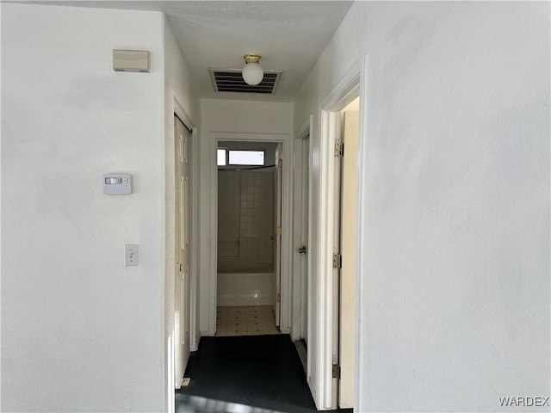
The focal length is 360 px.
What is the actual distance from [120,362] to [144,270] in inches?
18.5

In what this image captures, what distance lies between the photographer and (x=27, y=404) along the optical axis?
1.71 metres

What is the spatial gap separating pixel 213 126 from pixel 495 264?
9.38ft

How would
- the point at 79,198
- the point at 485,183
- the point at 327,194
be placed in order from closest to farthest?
the point at 485,183, the point at 79,198, the point at 327,194

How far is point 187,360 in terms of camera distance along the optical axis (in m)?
2.85

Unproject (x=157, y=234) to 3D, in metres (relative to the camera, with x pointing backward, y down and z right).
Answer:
(-1.74, 0.14, -0.57)

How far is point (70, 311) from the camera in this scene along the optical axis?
172 centimetres

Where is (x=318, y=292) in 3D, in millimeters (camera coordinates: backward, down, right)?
(-2266, 548, 270)

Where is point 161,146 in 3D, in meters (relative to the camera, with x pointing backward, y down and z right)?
(-1.72, -0.29, -0.55)

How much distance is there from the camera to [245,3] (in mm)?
1609

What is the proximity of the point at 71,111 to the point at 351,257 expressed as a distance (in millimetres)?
1711

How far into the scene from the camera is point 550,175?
607mm

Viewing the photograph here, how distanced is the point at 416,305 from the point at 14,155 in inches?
71.3

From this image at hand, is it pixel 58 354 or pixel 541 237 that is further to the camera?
pixel 58 354

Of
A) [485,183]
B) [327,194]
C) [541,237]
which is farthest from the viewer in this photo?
[327,194]

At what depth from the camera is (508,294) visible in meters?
0.70

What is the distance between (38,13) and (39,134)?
1.82ft

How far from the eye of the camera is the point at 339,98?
6.13 feet

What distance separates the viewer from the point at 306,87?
2.68 m

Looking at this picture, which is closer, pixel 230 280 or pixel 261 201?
pixel 230 280

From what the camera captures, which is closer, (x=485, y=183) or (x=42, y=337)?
(x=485, y=183)

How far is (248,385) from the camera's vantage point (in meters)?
2.56

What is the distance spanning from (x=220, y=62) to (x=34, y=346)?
192 centimetres
